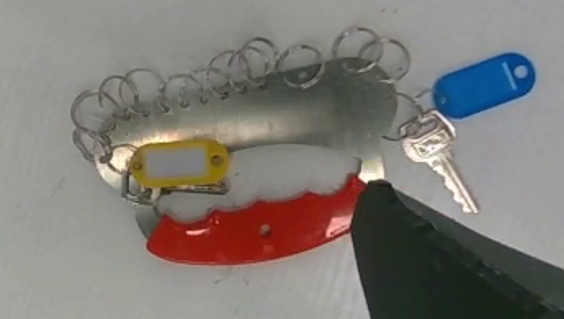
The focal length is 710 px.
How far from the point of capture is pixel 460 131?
1.164 feet

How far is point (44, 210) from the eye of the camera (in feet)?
1.150

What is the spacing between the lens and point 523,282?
0.332 ft

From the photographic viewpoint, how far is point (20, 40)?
349 mm

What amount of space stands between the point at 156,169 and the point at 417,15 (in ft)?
0.484

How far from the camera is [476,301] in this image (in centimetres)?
10.1

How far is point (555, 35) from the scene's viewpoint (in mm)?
355

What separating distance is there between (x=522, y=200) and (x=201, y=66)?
16.4 centimetres

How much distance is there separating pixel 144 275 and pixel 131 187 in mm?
45

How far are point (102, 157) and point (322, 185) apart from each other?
0.110 m

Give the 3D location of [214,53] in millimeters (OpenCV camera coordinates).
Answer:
(-34, -54, 352)

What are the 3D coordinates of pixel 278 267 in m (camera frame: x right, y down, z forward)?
(-0.003, 0.052, 0.354)

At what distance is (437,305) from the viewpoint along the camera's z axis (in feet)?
0.373

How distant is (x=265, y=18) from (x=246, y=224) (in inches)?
4.03

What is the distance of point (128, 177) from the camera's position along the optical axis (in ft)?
1.146

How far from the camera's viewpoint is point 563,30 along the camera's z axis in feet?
1.166

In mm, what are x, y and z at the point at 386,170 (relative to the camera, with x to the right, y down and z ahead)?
(48, 5, 354)
